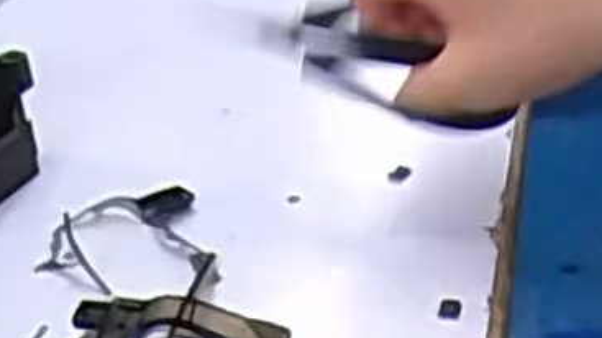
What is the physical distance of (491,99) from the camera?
0.382 metres

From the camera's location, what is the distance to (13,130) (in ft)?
1.535

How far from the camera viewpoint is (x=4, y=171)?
46.9 cm

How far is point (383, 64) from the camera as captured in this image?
403mm

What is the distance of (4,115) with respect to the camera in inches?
18.22

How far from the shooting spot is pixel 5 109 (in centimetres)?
46.4

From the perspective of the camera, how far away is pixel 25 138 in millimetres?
477

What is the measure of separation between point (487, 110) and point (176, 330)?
0.399ft

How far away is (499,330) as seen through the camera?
1.190ft

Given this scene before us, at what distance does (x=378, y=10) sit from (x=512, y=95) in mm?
63

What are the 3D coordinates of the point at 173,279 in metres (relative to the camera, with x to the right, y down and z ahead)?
(-0.043, 0.037, 0.401)

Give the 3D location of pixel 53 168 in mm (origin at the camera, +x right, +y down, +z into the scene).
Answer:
(-101, 0, 490)

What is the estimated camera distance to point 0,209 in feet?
1.517

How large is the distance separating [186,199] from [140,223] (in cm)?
2.1

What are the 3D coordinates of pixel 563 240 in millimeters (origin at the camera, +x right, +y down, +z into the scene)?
(319, 86, 1452)
